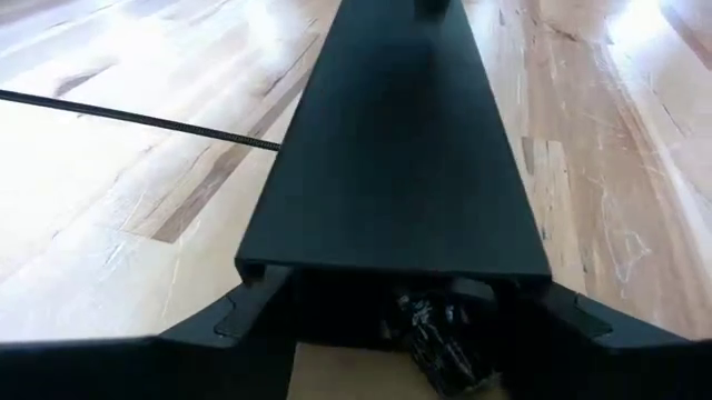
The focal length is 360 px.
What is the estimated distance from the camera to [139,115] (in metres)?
0.192

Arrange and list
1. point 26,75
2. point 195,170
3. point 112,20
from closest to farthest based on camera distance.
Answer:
point 195,170 → point 26,75 → point 112,20

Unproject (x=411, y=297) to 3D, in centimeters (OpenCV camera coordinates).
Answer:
(1.3, 2.3, 8.8)

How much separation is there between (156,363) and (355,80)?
0.359ft

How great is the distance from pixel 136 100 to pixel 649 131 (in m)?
0.267

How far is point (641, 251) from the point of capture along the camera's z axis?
0.392ft

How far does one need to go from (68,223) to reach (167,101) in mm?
92

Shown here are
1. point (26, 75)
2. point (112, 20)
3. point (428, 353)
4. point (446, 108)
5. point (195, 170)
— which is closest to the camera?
point (428, 353)

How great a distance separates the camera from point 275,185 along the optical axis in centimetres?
9.0

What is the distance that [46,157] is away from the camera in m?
0.166

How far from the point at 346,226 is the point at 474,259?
1.11 inches

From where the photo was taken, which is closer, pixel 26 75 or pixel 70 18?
pixel 26 75

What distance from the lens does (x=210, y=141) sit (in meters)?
0.174

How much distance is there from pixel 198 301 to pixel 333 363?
0.048 meters

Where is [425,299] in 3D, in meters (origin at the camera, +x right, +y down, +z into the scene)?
(0.016, 0.023, 0.087)

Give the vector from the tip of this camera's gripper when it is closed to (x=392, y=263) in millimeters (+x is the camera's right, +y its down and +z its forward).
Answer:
(-3, -7, -36)

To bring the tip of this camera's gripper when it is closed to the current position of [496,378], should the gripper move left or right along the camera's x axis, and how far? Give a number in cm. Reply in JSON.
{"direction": "right", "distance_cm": 2.3}

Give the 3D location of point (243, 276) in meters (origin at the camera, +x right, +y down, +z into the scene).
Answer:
(-0.025, 0.016, 0.078)

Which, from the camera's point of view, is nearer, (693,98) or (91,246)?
(91,246)

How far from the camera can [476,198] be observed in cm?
8.7

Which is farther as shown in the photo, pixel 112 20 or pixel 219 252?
pixel 112 20

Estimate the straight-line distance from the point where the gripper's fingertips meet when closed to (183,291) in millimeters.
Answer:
67

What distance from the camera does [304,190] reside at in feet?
0.290

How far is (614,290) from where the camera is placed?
109mm

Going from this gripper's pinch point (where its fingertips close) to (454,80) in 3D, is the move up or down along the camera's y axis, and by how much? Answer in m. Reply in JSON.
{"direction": "up", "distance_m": 0.063}

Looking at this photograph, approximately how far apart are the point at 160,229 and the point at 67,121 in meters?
0.110

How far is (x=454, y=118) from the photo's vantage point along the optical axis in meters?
0.110
